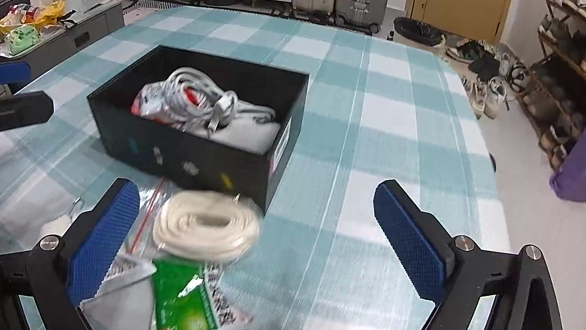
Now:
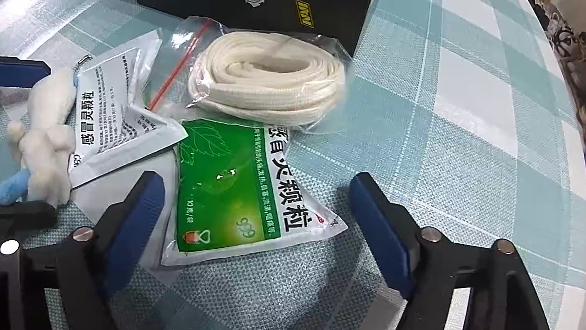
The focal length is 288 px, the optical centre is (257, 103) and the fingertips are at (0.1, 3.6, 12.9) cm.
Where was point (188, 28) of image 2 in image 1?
[149, 186]
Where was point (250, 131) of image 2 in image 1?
[195, 267]
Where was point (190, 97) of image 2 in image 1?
[155, 244]
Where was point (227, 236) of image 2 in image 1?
[186, 329]
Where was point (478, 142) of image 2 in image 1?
[375, 247]
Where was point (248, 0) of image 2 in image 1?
[188, 170]
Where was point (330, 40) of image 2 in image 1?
[246, 198]
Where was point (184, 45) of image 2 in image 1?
[147, 201]
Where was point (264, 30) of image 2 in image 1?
[201, 190]
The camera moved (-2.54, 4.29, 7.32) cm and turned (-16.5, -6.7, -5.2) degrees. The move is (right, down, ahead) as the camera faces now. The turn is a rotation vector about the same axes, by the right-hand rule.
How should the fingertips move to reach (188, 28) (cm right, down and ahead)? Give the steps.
Match in image 1: (149, 186)
Lens distortion: too large to triangulate
Depth by eye: about 17.4 cm
Right of the camera: about -4.4 cm
Down from the camera: about -4.7 cm
From the fingertips = (right, down, depth) - fingertips = (-4.4, -4.7, 17.4) - (0.1, 3.6, 12.9) = (-4.5, -8.3, 4.5) cm
Between the fingers? no
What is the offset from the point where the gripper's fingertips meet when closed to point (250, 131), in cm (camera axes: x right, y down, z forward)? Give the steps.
Match in image 1: (195, 267)
Lens distortion: too large to triangulate
Depth by eye: about 12.5 cm
Right of the camera = (x - centre x) * depth / focal length = (250 - 257) * 12.5 / 288 = -0.3 cm
Down from the camera = (y - centre y) * depth / focal length = (131 - 103) * 12.5 / 288 = 1.2 cm
From the fingertips = (right, down, depth) - fingertips = (-0.3, 1.2, 12.5) - (0.1, 3.6, 12.9) = (-0.4, -2.4, -0.4) cm
Between the fingers? no
